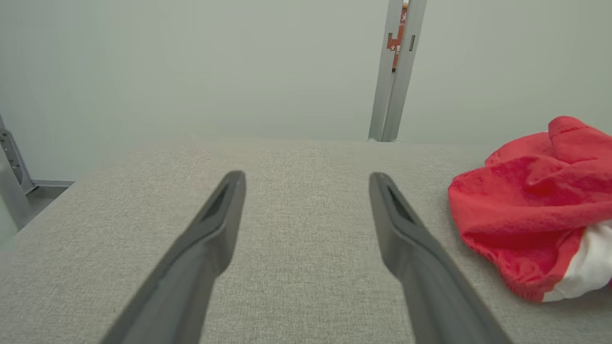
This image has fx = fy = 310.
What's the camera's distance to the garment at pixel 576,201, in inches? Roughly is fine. 9 in
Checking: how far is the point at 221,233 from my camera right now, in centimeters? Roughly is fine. 8 cm
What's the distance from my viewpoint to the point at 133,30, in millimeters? 665 mm
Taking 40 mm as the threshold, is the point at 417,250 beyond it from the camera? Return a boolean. True
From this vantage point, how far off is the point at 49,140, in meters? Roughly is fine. 0.79 m
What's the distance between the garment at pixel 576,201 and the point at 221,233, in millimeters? 281 mm
